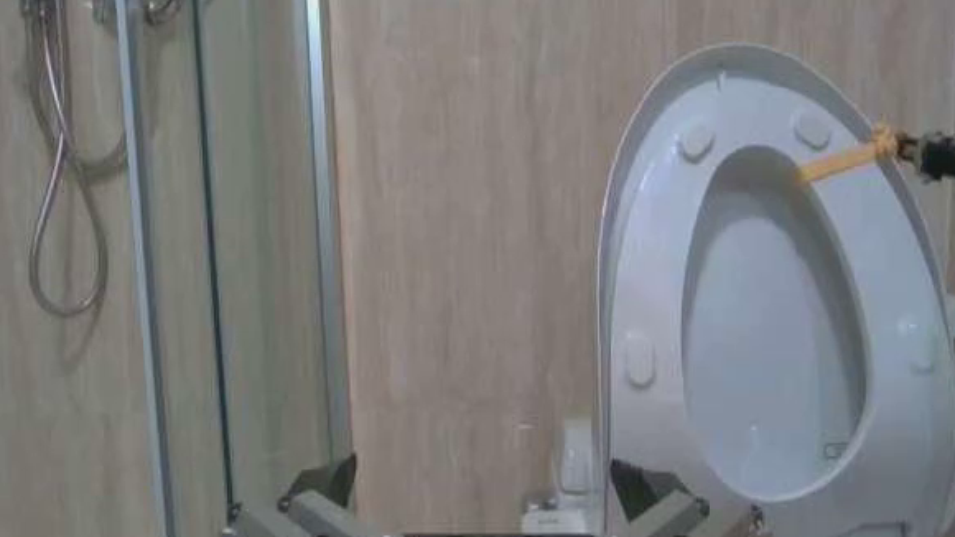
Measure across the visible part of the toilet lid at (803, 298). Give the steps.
Physical size ≈ 36.9 cm
Edges: (600, 298), (942, 298)
Size in the image = 942 − 600 = 342 px
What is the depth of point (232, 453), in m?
0.581
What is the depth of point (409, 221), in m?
0.962
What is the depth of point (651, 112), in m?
0.682
